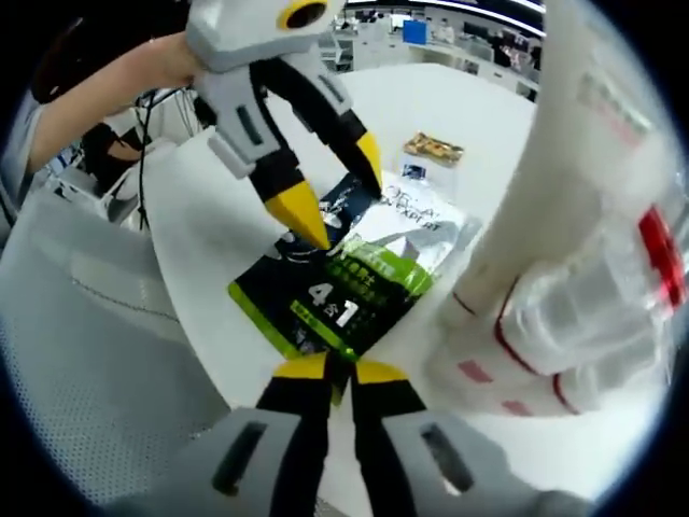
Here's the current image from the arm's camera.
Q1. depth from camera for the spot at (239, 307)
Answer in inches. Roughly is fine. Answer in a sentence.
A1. The distance between the lens and the spot at (239, 307) is 6 inches.

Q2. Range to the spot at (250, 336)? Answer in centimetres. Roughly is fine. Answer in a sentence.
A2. The spot at (250, 336) appears at a camera distance of 13 centimetres.

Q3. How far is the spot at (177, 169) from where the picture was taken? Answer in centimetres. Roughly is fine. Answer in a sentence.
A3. Measured from the camera, the spot at (177, 169) is 26 centimetres away.

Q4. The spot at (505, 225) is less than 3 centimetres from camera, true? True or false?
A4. False

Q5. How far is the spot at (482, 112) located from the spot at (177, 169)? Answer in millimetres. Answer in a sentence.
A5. The vector from the spot at (482, 112) to the spot at (177, 169) has a length of 568 millimetres.

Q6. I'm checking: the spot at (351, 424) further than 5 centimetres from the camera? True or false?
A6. True

